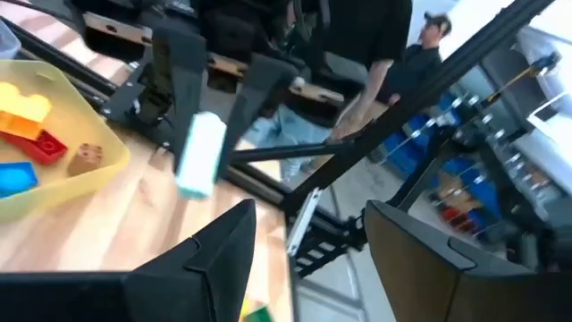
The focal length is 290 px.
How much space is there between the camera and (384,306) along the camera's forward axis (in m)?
2.327

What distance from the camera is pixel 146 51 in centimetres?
19.9

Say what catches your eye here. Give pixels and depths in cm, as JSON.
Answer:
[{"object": "blue brick", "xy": [16, 177], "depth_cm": 29.4}, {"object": "orange brick", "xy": [19, 124], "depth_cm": 34.4}, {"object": "red brick", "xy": [49, 146], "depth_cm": 37.7}, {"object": "yellow brick", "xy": [25, 101], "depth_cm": 35.1}]

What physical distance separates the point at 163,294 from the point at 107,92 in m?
0.599

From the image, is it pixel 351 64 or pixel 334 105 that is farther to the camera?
pixel 334 105

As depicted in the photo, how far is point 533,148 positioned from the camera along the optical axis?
167.81 inches

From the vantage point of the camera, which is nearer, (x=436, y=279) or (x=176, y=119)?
(x=436, y=279)

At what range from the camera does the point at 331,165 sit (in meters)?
0.610

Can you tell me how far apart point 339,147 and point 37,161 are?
18.69 inches

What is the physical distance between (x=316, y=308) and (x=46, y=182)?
171.0 cm

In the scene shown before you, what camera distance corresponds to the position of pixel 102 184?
40.3 centimetres

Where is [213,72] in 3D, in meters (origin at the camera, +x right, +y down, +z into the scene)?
(-0.051, -0.062, 0.199)

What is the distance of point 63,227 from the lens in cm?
34.9

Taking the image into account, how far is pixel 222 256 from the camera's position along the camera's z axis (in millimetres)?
66

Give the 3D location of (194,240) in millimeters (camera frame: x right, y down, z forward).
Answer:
(-23, 19, 72)

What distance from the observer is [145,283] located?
0.037 meters

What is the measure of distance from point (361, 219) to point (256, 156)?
371 millimetres

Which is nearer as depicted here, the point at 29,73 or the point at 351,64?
the point at 351,64
